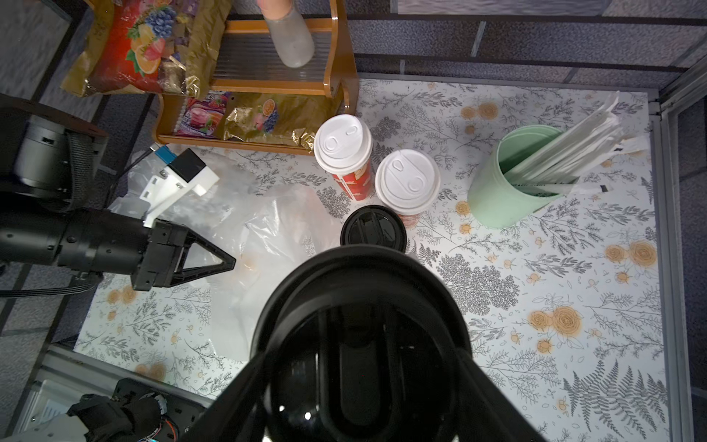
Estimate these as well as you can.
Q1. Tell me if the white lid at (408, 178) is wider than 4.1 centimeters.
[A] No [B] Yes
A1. [B] Yes

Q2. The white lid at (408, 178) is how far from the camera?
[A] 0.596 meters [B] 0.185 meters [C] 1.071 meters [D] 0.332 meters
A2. [D] 0.332 meters

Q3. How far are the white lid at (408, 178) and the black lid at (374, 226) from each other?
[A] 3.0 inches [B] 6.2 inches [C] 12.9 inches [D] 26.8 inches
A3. [A] 3.0 inches

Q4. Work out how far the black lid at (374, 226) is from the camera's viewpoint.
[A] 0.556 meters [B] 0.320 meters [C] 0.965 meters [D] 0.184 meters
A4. [B] 0.320 meters

